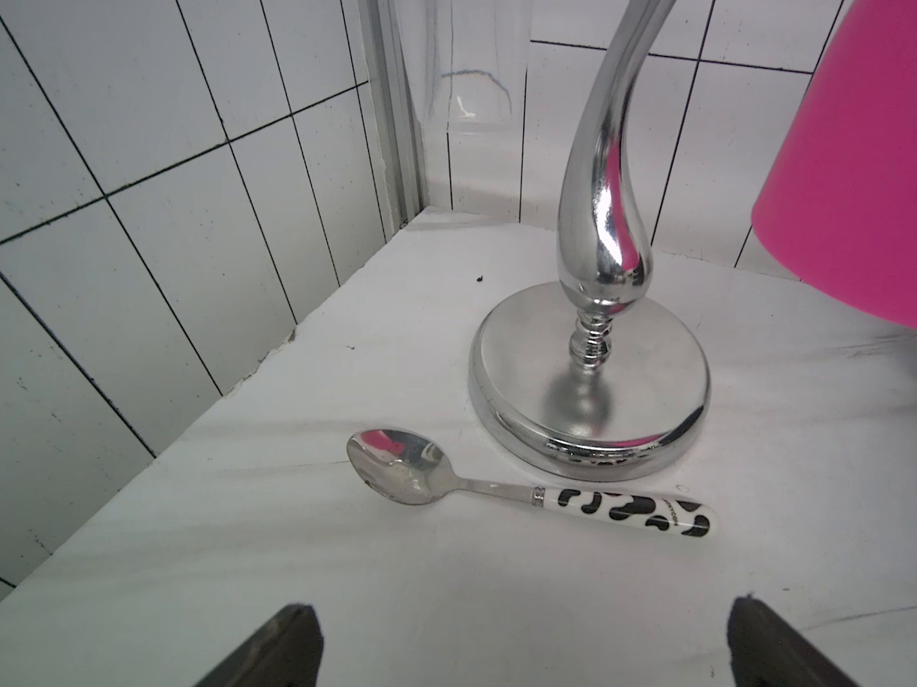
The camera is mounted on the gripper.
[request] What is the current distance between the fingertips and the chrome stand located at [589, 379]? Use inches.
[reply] That's about 7.2 inches.
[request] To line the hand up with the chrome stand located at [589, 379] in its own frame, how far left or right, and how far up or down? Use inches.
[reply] It's 2.0 inches right and 1.4 inches down in the gripper's frame.
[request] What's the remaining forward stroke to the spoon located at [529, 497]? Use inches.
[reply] The spoon located at [529, 497]: 4.3 inches.
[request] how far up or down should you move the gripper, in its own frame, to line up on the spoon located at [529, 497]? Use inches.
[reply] The TCP, moving up or down in the gripper's own frame to center on the spoon located at [529, 497], needs to go 2.6 inches down.
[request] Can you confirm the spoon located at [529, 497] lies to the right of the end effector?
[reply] Yes.
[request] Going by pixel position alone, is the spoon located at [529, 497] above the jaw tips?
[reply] Yes.
